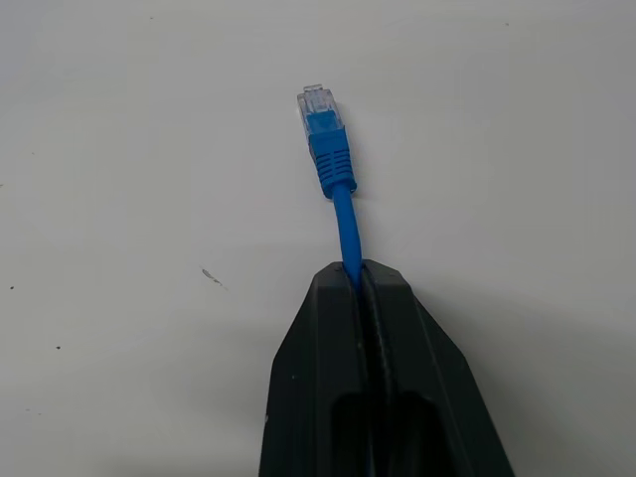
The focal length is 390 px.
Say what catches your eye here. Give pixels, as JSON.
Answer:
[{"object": "blue cable", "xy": [334, 168]}]

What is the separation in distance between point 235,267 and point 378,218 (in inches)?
1.64

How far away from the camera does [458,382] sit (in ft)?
0.205

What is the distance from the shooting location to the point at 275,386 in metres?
0.065

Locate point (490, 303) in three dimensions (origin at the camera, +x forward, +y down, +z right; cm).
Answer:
(9.7, 1.6, 4.4)

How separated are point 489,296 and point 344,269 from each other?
0.130 feet

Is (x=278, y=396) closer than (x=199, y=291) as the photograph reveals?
Yes

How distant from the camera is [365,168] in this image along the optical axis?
0.381 feet

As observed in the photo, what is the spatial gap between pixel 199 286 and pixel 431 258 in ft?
0.205

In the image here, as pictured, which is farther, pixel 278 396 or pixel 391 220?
pixel 391 220

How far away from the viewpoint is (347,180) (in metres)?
0.105

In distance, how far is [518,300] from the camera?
9.7 centimetres

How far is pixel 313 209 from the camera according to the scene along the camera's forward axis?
11.2 cm

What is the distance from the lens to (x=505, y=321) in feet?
0.311

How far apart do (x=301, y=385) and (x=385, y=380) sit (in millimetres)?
13

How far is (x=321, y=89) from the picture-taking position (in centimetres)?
12.4

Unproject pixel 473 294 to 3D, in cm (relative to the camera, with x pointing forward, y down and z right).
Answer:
(9.8, 1.4, 4.0)

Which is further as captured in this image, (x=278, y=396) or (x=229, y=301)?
(x=229, y=301)
